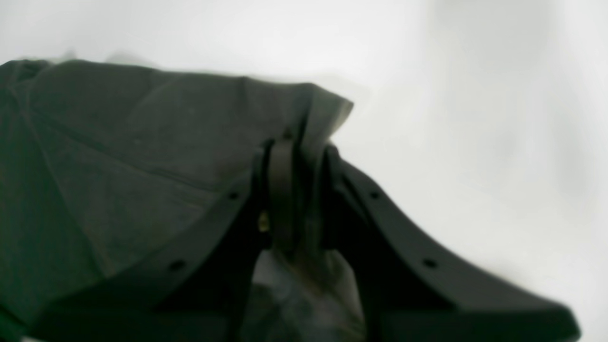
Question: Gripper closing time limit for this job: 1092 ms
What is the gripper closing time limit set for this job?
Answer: 1092 ms

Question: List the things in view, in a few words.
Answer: Dark fabric, black gripper fingers, pale surface

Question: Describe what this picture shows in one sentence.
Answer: A dark gripper at the bottom of the view is at a piece of dark grey-green fabric, which lies creased on a plain, pale surface.

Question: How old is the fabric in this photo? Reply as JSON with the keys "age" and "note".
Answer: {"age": null, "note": "The photo can't show how old the fabric is, so I can't tell."}

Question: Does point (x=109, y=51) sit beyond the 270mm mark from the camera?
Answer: No

